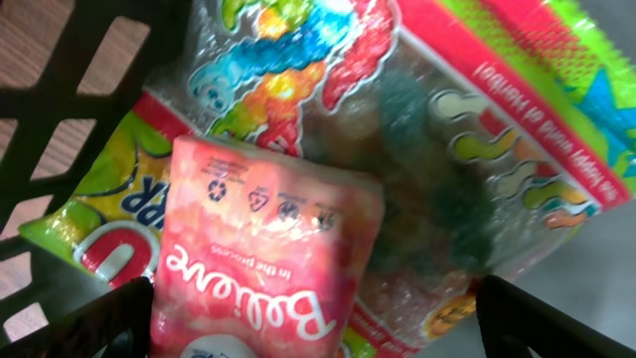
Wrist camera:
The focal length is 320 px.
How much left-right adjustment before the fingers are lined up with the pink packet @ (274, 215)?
0.4 inches to the left
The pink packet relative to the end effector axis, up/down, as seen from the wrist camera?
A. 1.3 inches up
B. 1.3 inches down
A
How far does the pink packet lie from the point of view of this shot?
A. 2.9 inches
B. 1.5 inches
A
